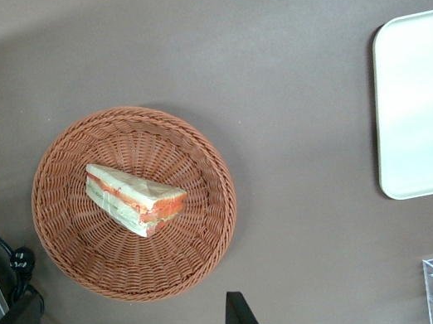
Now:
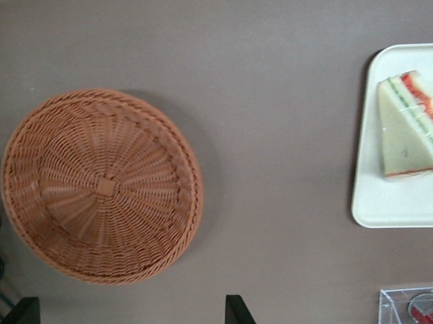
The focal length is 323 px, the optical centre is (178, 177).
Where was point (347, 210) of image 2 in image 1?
[376, 186]
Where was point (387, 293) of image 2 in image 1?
[431, 262]
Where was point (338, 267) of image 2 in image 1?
[376, 244]
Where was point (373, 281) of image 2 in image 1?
[414, 252]
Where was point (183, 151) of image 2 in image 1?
[209, 153]
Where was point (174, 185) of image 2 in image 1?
[203, 189]
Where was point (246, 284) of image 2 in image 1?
[287, 278]
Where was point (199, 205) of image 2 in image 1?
[233, 205]
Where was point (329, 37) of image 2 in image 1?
[330, 22]
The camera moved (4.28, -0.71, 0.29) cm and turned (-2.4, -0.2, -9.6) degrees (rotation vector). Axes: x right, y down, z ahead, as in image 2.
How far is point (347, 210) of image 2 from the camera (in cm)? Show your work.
Same point in image 1: (376, 186)
Lens distortion: small
Corrected for the turn = (376, 186) rotated by (2.4, 0.2, 9.6) degrees = (374, 206)
Disparity in x = 374 - 347 = 27 px
Pixels from centre = 374 - 178 = 196 px
Depth = (focal length * move right - pixels from centre * move ahead) / disparity = (323 * 4.28 - 196 * 0.29) / 27 = (1382.44 - 56.84) / 27 = 1325.6 / 27 = 49.1 cm
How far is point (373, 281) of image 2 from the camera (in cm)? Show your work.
Same point in image 1: (414, 252)
Lens distortion: small
Corrected for the turn = (414, 252) rotated by (2.4, 0.2, 9.6) degrees = (398, 276)
Disparity in x = 398 - 373 = 25 px
Pixels from centre = 398 - 178 = 220 px
Depth = (focal length * move right - pixels from centre * move ahead) / disparity = (323 * 4.28 - 220 * 0.29) / 25 = (1382.44 - 63.8) / 25 = 1318.64 / 25 = 52.7 cm
